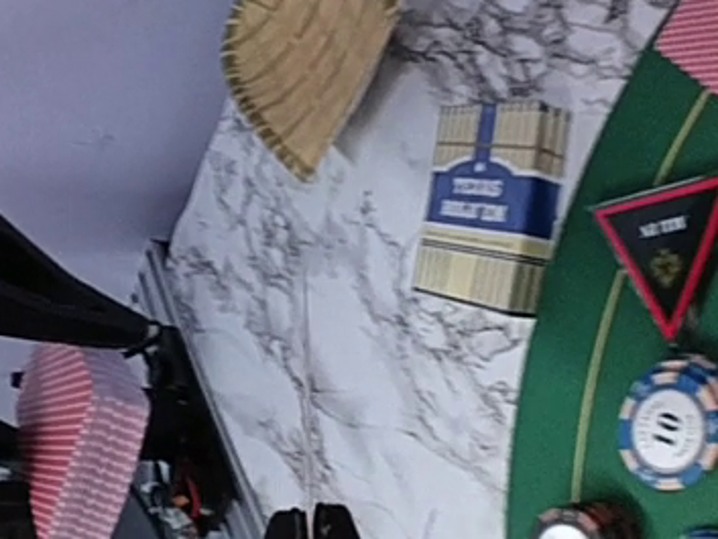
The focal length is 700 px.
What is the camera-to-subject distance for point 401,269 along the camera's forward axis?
1.232 feet

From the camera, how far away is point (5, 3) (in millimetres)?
506

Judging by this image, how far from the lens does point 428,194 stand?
36.4cm

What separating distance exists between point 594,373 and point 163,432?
39.5 cm

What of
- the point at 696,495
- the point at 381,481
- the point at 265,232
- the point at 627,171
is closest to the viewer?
the point at 696,495

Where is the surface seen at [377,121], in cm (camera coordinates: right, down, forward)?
(1.1, -8.8, 40.8)

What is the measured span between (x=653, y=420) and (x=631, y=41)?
0.495ft

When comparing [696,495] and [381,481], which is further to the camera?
[381,481]

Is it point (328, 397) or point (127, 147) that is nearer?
point (328, 397)

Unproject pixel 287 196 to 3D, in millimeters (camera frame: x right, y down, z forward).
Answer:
(-50, -51, 486)

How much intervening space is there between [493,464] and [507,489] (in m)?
0.01

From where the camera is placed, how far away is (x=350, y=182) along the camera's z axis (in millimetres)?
424

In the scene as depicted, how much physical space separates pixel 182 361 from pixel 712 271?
0.47m

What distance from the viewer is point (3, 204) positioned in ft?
2.04

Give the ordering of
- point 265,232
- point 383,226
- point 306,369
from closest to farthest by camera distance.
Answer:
point 383,226, point 306,369, point 265,232

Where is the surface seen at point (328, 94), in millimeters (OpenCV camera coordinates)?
(-18, -106, 418)

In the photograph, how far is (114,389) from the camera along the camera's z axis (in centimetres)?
18.4

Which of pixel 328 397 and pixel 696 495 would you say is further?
pixel 328 397

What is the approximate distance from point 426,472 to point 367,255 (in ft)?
0.43

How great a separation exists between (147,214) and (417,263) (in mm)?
444

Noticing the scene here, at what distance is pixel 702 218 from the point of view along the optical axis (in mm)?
223

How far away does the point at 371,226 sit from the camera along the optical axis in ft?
1.32

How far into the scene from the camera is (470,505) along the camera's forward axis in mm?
311
